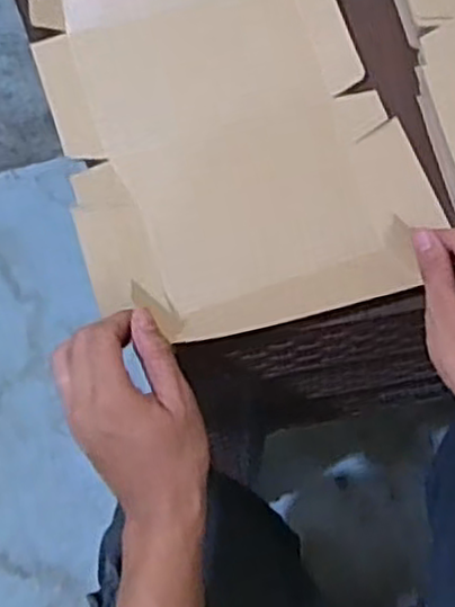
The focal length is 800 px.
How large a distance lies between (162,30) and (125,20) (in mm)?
30

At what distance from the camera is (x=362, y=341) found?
0.602m

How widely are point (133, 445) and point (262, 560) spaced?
0.189 meters

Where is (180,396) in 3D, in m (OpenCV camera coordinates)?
(-0.028, 0.059, 0.507)

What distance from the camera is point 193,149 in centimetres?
63.4

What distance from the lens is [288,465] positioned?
113.7 cm

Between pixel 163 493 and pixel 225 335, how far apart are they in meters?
0.121

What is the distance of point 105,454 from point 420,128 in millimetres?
341

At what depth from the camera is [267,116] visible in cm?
63.8

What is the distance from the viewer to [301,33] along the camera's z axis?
2.126ft

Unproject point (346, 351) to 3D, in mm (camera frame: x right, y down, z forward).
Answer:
(93, 38, 609)

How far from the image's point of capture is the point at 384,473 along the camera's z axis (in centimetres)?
113.5

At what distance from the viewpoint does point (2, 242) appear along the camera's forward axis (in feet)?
4.283

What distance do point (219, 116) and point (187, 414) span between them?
259mm

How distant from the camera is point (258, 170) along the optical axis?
62.3cm

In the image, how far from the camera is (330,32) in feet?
2.113

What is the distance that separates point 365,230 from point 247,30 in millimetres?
202

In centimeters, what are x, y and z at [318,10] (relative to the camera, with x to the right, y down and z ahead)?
(7.5, -23.7, 64.7)
